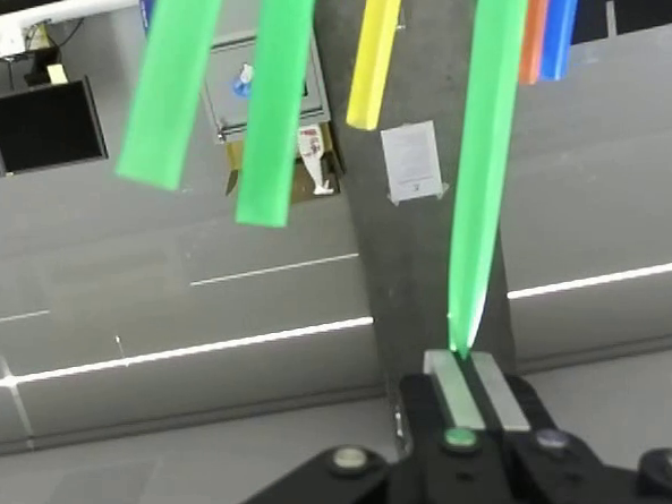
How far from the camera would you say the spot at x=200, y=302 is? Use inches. 152.1 in
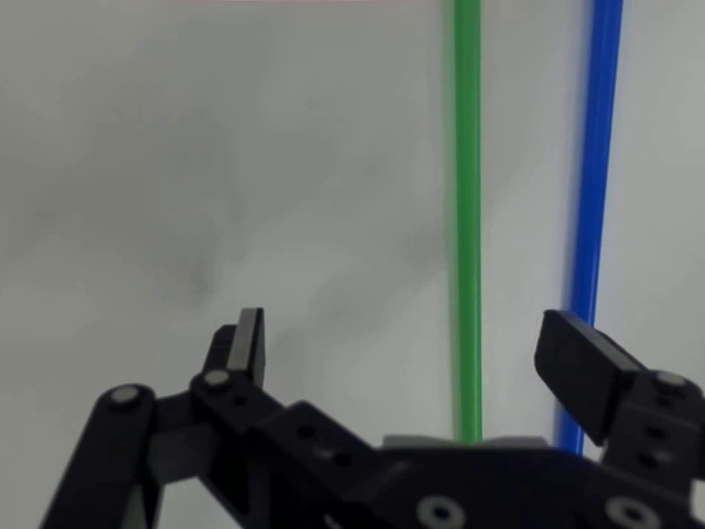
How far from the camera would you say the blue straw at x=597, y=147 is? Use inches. 7.4 in
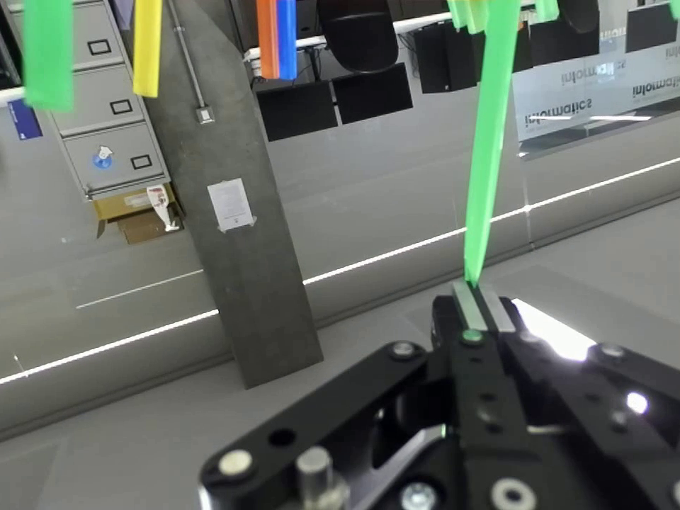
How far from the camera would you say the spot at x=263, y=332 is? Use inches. 132.8 in
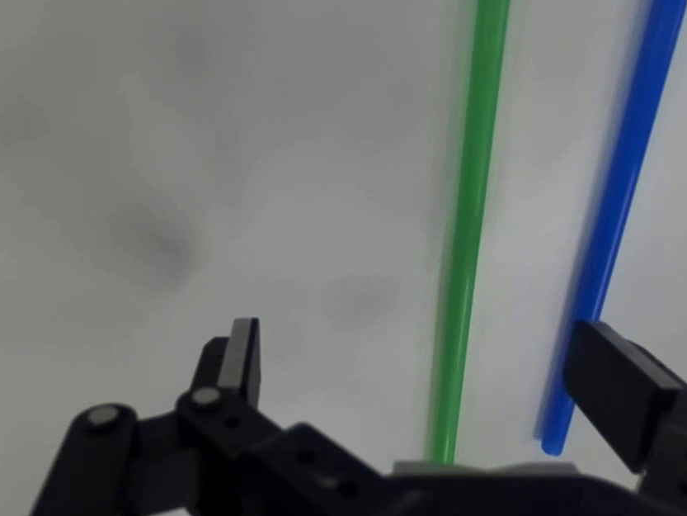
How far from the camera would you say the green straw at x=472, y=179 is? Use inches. 6.7 in
